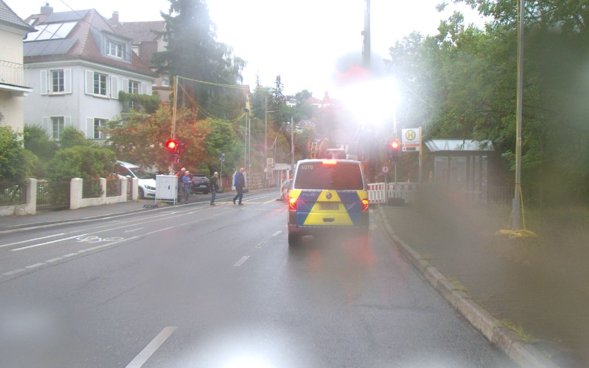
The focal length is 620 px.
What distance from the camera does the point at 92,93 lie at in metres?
42.4

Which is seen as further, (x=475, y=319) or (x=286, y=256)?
(x=286, y=256)

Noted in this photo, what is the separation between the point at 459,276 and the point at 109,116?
39.4 m

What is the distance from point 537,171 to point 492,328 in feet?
81.5

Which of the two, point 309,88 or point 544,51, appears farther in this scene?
point 309,88

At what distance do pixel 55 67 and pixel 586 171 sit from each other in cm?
3407

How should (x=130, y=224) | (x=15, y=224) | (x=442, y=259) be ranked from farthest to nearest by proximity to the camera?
1. (x=130, y=224)
2. (x=15, y=224)
3. (x=442, y=259)

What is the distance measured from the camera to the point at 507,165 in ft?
95.2

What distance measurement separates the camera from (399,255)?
12.3 m

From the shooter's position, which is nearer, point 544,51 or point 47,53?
point 544,51

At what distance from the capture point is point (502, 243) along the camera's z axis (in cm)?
1173

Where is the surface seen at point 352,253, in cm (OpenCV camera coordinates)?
(125, 141, 1317)

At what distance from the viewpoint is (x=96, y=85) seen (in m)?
46.0

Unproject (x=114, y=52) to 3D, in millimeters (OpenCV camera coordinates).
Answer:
(-13998, -9688, 48100)

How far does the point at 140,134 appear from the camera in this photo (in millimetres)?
35804

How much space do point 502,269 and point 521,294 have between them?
74.5 inches

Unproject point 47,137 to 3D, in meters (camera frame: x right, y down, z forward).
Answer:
(-15.26, -2.75, 38.47)

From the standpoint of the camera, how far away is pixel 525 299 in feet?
23.1

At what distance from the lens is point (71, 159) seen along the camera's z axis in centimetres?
2491

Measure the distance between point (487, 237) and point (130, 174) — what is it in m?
25.4

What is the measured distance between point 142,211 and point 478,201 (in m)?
12.8

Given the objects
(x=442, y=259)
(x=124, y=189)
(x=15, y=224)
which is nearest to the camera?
(x=442, y=259)

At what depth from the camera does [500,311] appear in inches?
255
